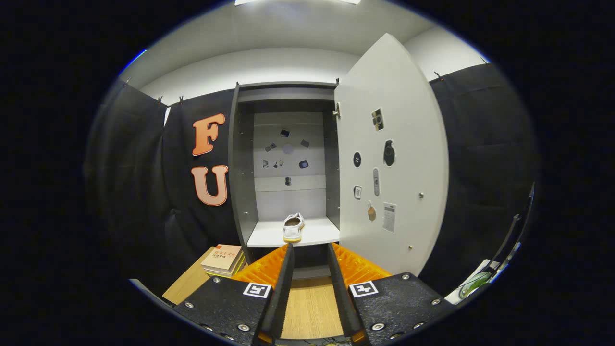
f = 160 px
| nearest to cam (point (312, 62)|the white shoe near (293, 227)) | white shoe near (293, 227) |
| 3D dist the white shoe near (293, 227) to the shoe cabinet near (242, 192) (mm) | 235 |
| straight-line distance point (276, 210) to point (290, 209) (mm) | 70 |
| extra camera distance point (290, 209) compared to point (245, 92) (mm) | 333 |
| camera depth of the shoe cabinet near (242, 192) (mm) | 530 |
